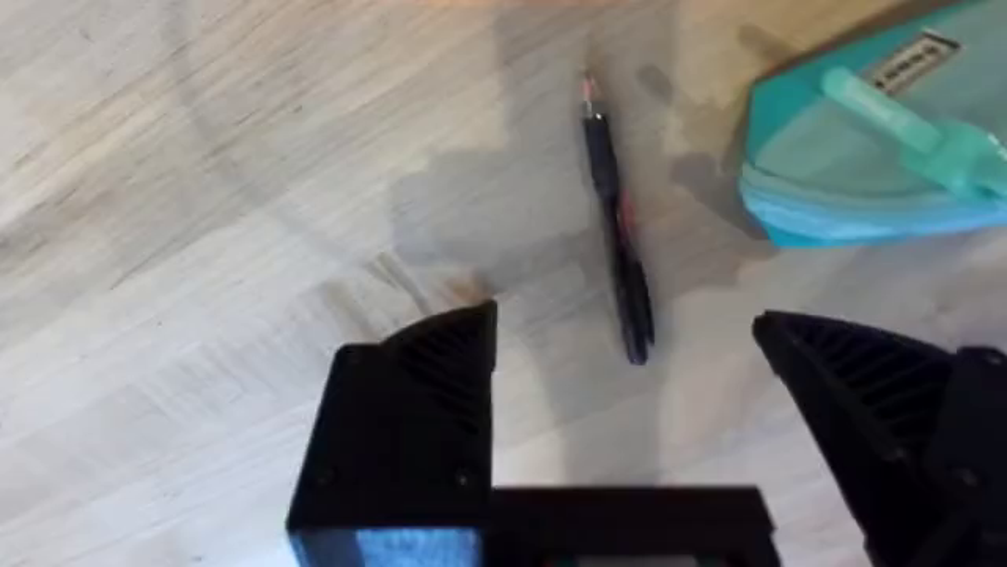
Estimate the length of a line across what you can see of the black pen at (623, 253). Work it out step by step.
Real span ~ 14.3 cm
Edges: (588, 72), (644, 361)
Span in the image = sqrt((644 - 588)**2 + (361 - 72)**2) = 294 px
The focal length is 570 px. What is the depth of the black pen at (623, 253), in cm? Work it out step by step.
Distance from the camera = focal length * real span / span in the image = 570 * 14.3 / 294 = 27.7 cm
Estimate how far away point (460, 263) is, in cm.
27.7
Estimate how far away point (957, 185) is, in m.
0.17
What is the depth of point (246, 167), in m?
0.26
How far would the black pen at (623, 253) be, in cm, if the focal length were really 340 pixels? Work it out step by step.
Distance from the camera = focal length * real span / span in the image = 340 * 14.3 / 294 = 16.5 cm
